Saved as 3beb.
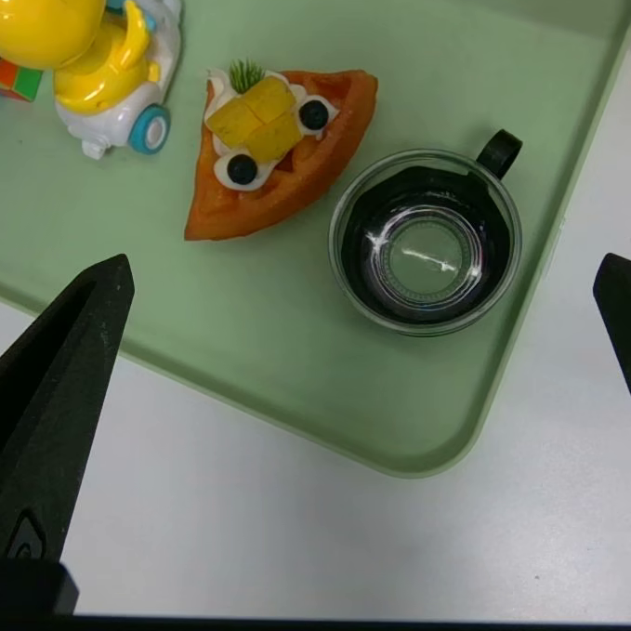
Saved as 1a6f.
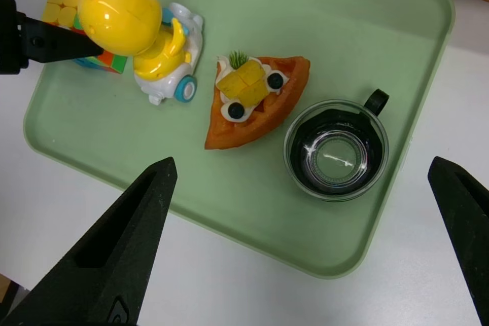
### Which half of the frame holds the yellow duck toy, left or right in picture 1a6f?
left

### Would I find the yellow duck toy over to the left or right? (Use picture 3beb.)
left

